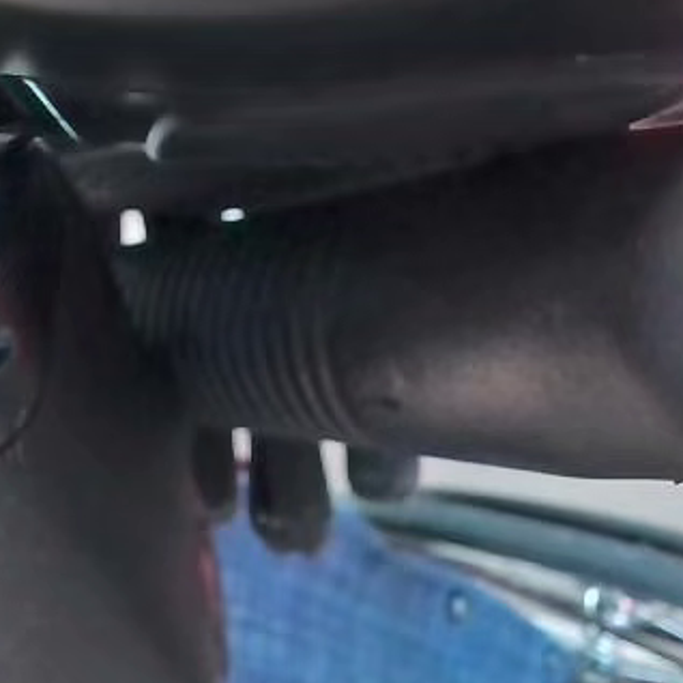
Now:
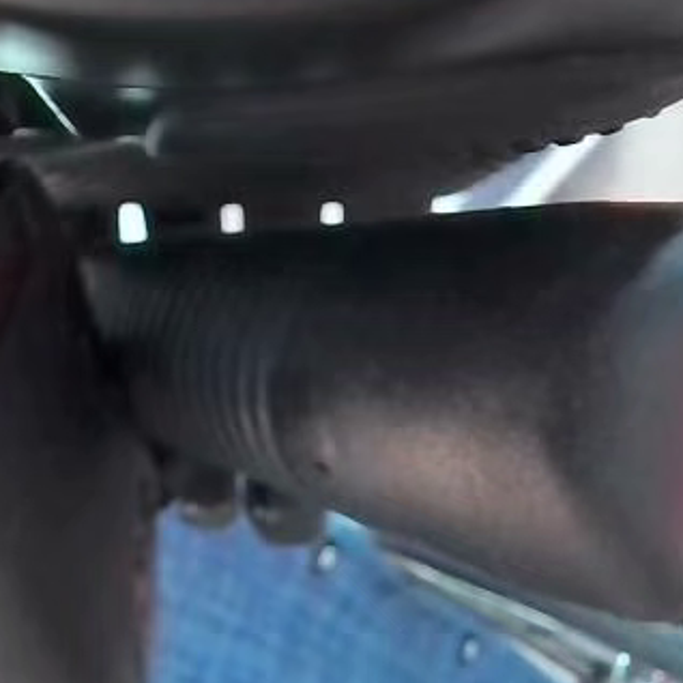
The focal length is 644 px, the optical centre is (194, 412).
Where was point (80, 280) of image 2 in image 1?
on the gripper
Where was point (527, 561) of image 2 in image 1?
on the gripper
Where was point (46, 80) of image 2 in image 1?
on the gripper
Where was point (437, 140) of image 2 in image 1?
on the gripper
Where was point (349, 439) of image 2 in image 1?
moved
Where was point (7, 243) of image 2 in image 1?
on the gripper
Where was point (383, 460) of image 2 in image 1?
moved
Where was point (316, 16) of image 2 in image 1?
on the gripper
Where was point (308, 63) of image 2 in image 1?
on the gripper
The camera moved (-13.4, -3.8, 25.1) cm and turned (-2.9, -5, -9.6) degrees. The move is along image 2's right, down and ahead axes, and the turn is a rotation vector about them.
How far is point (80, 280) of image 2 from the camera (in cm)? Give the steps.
In image 1: it moves with the camera, so can't triangulate
Estimated depth ≈ 7.7 cm
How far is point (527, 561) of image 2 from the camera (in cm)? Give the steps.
In image 1: it moves with the camera, so can't triangulate
Estimated depth ≈ 5.8 cm
